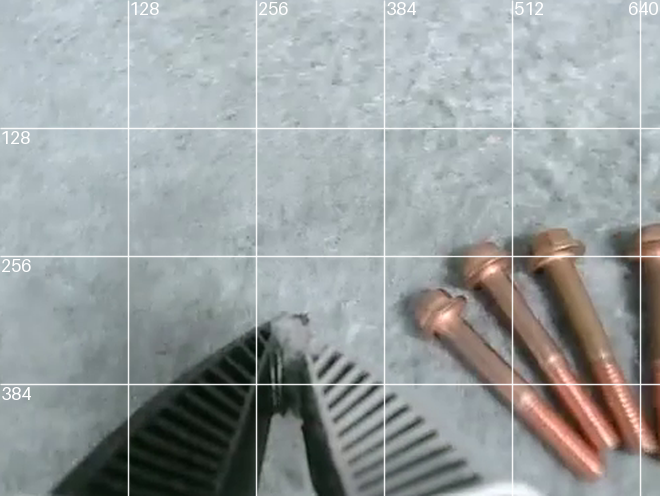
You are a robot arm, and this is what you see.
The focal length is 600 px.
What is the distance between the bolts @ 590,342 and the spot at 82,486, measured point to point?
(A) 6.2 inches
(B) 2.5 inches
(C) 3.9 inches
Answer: (A) 6.2 inches
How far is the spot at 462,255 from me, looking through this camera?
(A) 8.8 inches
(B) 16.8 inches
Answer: (A) 8.8 inches
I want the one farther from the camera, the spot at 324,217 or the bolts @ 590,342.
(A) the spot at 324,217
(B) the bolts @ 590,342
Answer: (A) the spot at 324,217
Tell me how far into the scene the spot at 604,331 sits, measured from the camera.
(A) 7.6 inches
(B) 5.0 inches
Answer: (A) 7.6 inches
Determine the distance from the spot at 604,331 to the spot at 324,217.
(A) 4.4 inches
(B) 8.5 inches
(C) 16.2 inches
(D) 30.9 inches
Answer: (A) 4.4 inches
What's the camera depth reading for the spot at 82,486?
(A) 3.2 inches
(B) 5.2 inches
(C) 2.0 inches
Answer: (A) 3.2 inches
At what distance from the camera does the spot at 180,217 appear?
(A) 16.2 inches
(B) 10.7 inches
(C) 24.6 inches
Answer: (B) 10.7 inches
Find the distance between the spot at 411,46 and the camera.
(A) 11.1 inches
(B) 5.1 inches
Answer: (A) 11.1 inches
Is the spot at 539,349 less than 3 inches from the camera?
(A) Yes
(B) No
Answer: (B) No
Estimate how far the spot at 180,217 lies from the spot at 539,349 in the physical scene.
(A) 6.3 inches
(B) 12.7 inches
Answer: (A) 6.3 inches
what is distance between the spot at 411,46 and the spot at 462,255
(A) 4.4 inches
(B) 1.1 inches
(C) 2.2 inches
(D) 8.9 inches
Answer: (A) 4.4 inches
